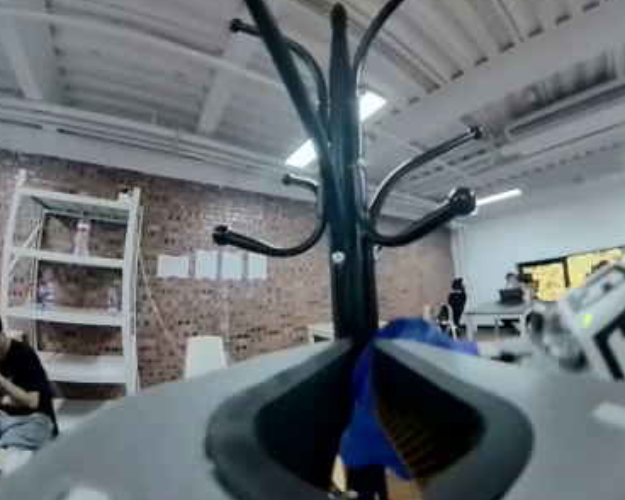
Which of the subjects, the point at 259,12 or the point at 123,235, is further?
the point at 123,235

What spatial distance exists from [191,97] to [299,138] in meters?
1.129

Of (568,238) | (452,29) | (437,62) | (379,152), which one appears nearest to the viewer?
(452,29)

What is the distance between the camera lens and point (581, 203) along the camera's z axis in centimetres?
262.5

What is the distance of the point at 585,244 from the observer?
2.646m

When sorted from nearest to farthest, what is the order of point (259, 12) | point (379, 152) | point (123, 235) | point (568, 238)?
point (259, 12) → point (123, 235) → point (379, 152) → point (568, 238)

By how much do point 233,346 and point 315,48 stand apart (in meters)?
2.551

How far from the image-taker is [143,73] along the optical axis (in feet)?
5.130

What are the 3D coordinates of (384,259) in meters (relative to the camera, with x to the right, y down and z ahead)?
(1.031, 0.146, 3.587)

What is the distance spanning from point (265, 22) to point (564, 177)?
4.549 meters

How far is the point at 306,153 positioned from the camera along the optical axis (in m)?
1.892

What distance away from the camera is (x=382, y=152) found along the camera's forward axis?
230.6 cm

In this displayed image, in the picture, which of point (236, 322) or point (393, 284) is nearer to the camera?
point (236, 322)

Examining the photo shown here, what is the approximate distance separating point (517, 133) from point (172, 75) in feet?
9.916

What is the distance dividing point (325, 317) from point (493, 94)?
8.860 feet

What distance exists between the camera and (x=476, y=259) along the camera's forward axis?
412.3 centimetres

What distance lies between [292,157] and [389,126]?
98.3 cm

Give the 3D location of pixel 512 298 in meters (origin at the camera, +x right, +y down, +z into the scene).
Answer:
(2.513, 0.696, 2.703)

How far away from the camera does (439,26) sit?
1105 millimetres

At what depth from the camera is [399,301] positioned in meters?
3.643

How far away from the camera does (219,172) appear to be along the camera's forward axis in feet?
8.089

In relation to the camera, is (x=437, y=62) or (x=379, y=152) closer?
(x=437, y=62)

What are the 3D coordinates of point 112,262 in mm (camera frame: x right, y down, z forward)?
(-1319, 114, 1520)
